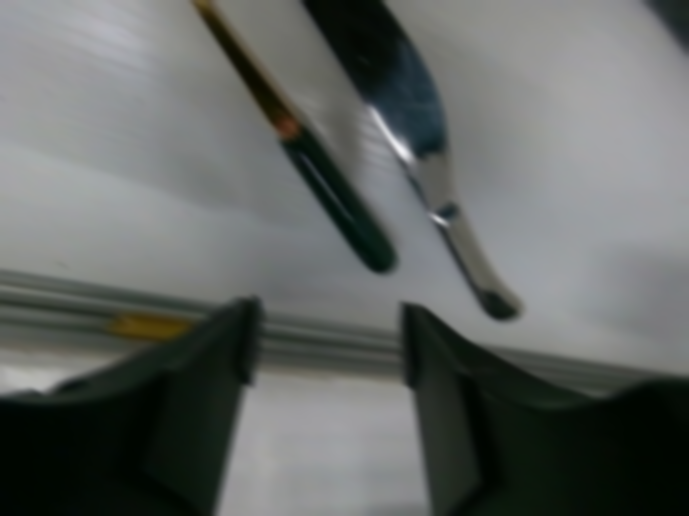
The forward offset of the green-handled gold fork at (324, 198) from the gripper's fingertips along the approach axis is 35 mm.
